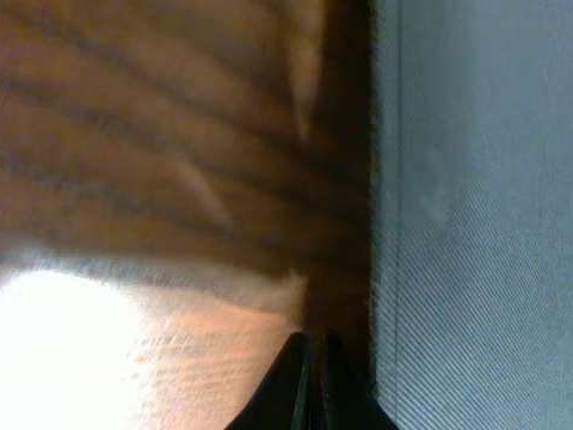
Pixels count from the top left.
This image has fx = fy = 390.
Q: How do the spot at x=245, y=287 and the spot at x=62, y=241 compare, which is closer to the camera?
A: the spot at x=62, y=241
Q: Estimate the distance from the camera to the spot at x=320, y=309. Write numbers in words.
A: one hundred twenty-five millimetres
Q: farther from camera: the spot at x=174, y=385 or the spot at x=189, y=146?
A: the spot at x=174, y=385
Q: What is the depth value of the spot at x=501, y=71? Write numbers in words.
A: one hundred fourteen millimetres
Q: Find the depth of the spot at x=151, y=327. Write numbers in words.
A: ninety-four millimetres
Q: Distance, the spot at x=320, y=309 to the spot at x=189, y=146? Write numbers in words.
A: seventy-two millimetres
